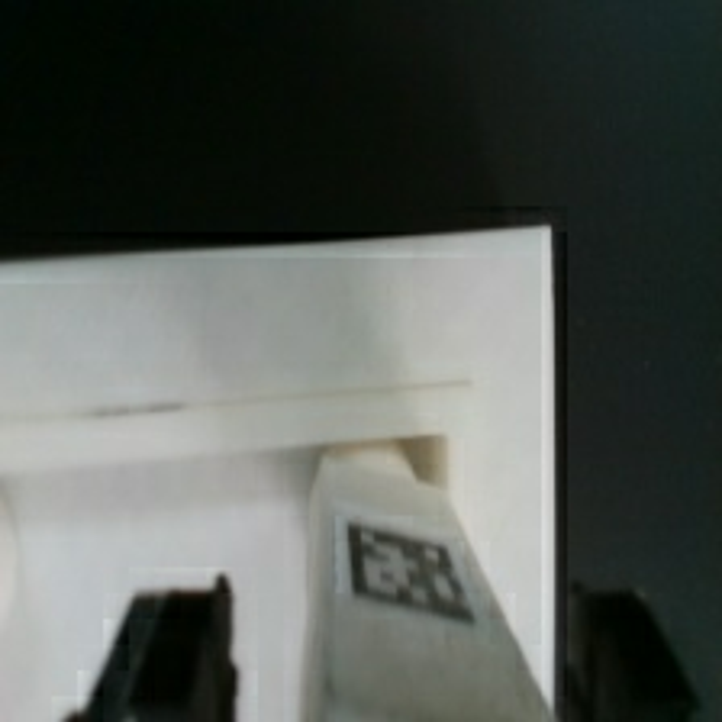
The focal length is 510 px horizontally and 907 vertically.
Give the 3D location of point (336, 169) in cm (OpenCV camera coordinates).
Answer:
(-0.8, -3.0, 14.6)

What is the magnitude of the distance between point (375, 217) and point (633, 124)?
7.8cm

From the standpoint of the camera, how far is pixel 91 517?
14.4cm

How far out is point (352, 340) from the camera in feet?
0.397

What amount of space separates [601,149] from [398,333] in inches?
2.97

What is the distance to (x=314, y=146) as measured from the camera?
0.145m

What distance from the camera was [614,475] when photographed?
0.518 feet

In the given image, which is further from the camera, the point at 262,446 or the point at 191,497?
the point at 191,497

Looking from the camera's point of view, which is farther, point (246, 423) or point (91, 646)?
point (91, 646)

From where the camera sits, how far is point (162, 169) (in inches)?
5.60

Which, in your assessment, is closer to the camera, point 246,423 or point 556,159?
point 246,423

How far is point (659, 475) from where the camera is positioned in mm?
159

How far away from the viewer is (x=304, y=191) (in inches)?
5.73

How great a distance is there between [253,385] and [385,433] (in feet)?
0.106

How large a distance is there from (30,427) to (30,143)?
1.98 inches

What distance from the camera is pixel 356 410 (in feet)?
0.401

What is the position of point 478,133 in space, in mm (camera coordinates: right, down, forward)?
(33, -36, 148)

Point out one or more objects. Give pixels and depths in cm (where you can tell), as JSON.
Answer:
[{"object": "tagged leg", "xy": [394, 565]}, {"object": "white tray", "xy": [227, 340], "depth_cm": 11.8}]
